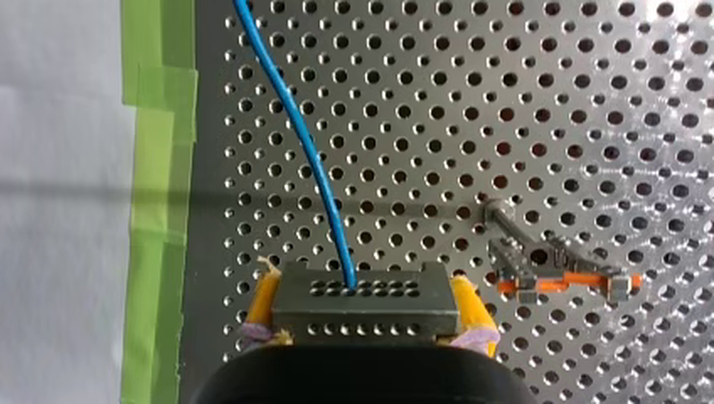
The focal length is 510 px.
Estimate depth: the surface at column 388, row 29.
303 mm

From where the camera sits, does the surface at column 54, row 268 lie nearer than the surface at column 344, row 157? Write 1 for yes and 0 for no.
0

How far back from the surface at column 625, row 32 is the surface at column 213, row 140 along the optical axis?
43 mm

What's the depth to the surface at column 191, row 189?
335 mm

Depth estimate for the surface at column 197, row 199, please.
335 mm

